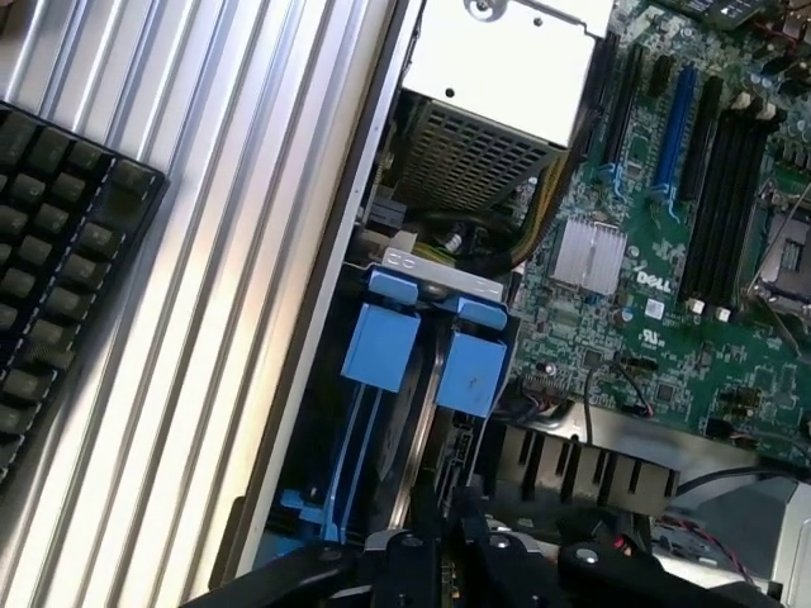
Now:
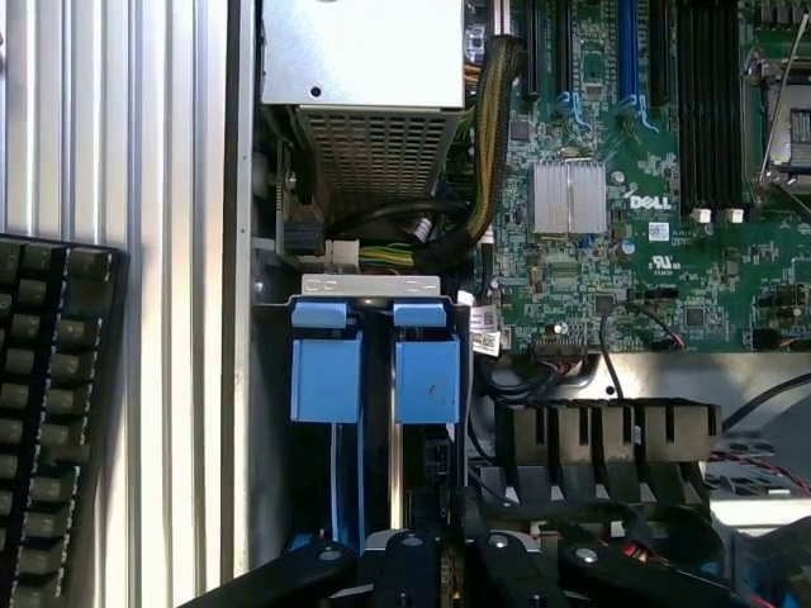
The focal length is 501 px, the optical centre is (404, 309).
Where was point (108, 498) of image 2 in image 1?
[71, 412]
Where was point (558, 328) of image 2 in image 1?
[549, 368]
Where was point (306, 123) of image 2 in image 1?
[425, 116]
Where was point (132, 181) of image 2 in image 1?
[191, 114]
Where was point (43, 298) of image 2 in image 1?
[78, 197]
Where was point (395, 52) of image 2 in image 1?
[525, 83]
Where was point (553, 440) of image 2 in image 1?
[533, 463]
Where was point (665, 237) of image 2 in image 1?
[659, 316]
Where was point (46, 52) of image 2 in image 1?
out of view
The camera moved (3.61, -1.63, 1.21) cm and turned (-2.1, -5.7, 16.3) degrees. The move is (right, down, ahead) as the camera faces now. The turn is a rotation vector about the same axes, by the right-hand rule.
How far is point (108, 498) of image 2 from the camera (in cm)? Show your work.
In image 1: (71, 412)
Lens distortion: small
Corrected for the turn = (71, 412) rotated by (2.1, 5.7, -16.3) degrees = (177, 465)
Parallax in x = 177 - 108 = 69 px
Pixels from centre = 177 - 404 = -227 px
Depth = (focal length · move right - pixels from centre · move ahead) / parallax = (501 · 3.61 - (-227) · 1.21) / 69 = (1808.61 - (-274.67)) / 69 = 2083.28 / 69 = 30.2 cm
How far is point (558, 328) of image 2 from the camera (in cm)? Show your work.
In image 1: (549, 368)
Lens distortion: small
Corrected for the turn = (549, 368) rotated by (2.1, 5.7, -16.3) degrees = (612, 300)
Parallax in x = 612 - 558 = 54 px
Pixels from centre = 612 - 404 = 208 px
Depth = (focal length · move right - pixels from centre · move ahead) / parallax = (501 · 3.61 - 208 · 1.21) / 54 = (1808.61 - 251.68) / 54 = 1556.93 / 54 = 28.8 cm
